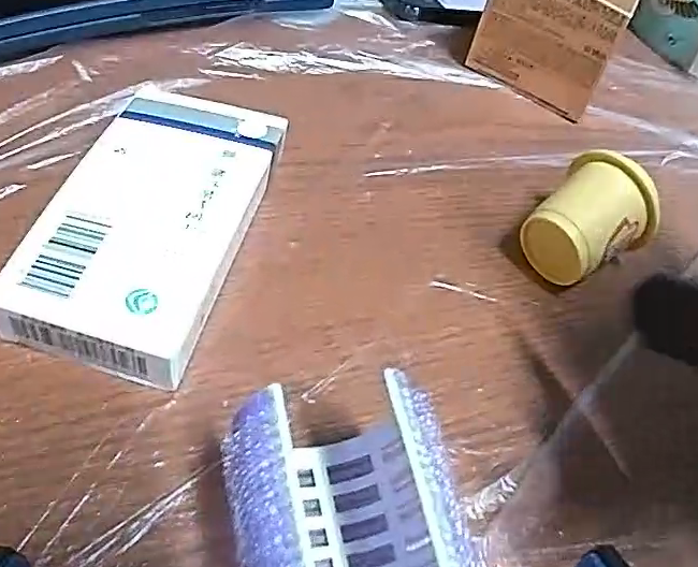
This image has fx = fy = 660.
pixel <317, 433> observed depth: 15.1 cm.
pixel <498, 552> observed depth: 14.1 cm.
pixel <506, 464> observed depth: 15.7 cm.
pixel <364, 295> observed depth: 18.2 cm.
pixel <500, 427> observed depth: 16.4 cm.
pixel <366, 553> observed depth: 10.2 cm.
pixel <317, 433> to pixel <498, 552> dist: 5.1 cm.
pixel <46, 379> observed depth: 14.5 cm.
